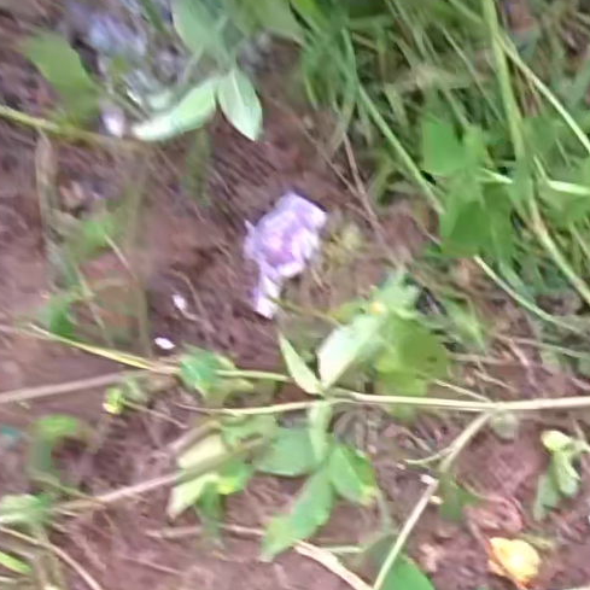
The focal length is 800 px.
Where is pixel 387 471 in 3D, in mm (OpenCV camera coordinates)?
(54, 103, 463)

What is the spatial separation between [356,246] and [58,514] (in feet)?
0.810

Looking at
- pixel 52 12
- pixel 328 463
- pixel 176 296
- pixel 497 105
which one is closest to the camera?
pixel 328 463

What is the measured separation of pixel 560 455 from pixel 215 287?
0.242 meters

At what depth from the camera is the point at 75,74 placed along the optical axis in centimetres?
61.5

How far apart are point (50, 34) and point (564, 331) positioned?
42.8 centimetres

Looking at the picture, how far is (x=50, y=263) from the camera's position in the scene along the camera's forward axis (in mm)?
574

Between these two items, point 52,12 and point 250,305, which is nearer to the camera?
point 250,305

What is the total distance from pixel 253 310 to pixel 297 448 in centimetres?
11.2

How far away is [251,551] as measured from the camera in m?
0.467

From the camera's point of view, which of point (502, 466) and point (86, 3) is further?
point (86, 3)

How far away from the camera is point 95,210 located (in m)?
0.586

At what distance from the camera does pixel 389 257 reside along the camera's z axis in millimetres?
522

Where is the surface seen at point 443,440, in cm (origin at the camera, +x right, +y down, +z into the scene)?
(8.9, 8.7, 47.4)

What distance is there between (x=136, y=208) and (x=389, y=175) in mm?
188

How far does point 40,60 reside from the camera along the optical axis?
24.12 inches

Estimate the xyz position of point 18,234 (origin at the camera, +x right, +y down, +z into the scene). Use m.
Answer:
(-0.195, -0.042, 0.580)

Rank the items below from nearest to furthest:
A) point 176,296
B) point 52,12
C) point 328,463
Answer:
1. point 328,463
2. point 176,296
3. point 52,12

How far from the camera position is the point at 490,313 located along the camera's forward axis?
514mm

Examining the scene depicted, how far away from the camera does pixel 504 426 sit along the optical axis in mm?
458

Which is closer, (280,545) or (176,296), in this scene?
(280,545)

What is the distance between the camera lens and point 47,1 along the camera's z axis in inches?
24.39

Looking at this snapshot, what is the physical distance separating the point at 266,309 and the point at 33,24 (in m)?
0.282
